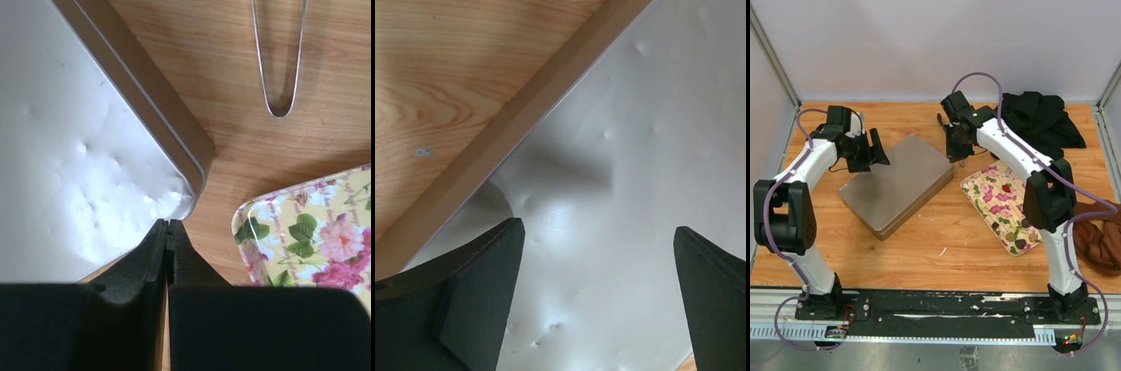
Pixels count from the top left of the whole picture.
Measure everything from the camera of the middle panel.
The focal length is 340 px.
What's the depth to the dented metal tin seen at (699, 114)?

In this image, the depth of the dented metal tin seen at (699, 114) is roughly 17.8 cm.

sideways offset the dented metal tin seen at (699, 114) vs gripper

Measured sideways from the fingers, the position of the dented metal tin seen at (699, 114) is 5.3 cm to the right.

